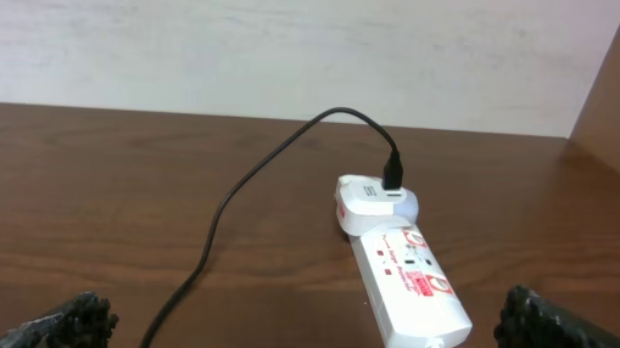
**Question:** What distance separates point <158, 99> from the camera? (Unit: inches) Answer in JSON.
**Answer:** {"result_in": 22.9}

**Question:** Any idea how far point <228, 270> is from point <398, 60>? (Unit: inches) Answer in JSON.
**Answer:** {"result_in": 16.6}

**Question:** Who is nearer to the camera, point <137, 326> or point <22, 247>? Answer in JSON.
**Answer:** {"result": "point <137, 326>"}

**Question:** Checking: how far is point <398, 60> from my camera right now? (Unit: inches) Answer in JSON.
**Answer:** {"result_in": 23.6}

